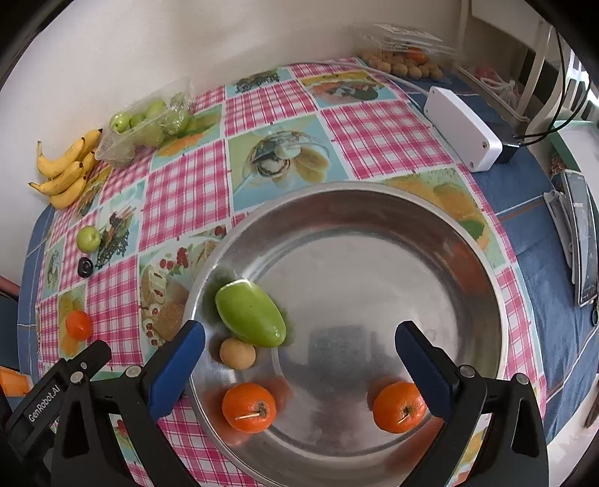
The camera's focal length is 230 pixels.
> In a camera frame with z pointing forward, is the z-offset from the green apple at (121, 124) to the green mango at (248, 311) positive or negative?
negative
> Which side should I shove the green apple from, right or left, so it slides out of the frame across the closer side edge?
right
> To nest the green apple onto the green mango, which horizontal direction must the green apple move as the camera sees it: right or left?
right
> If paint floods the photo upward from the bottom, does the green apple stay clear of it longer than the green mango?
yes
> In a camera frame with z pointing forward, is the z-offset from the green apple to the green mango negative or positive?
negative
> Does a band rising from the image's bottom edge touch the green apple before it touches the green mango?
no
